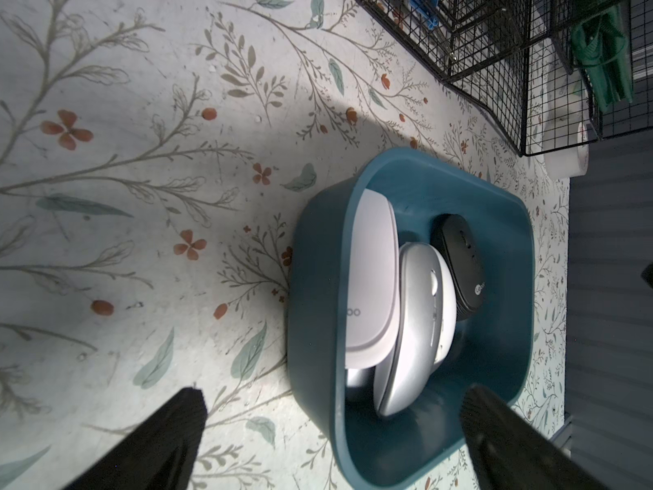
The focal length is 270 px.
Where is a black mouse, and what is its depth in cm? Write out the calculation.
Location: (453, 242)
Edges: (443, 215), (476, 310)
Apparent size = √((476 - 443)² + (310 - 215)²) = 101 px
Actual size ≈ 9.1 cm
Distance from the camera = focal length × actual size / apparent size = 270 × 9.1 / 101 = 24.3 cm
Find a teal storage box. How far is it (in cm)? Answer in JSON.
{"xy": [385, 451], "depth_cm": 15.6}
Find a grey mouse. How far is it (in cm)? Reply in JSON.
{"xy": [404, 370], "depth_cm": 16.6}
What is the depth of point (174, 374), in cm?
13.4
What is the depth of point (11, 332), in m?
0.101
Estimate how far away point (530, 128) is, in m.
0.435
